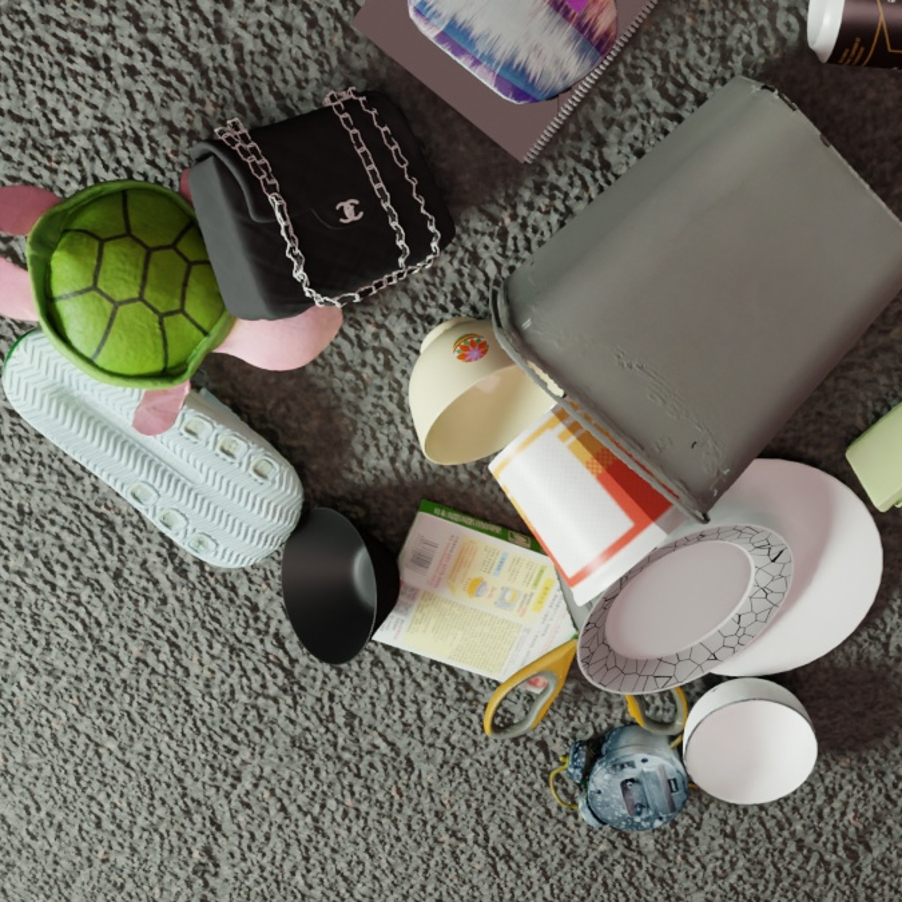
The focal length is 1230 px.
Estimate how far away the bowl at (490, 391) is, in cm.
89.0
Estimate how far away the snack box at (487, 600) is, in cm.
101.2
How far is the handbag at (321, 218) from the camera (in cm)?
78.9
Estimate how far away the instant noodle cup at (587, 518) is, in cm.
90.7
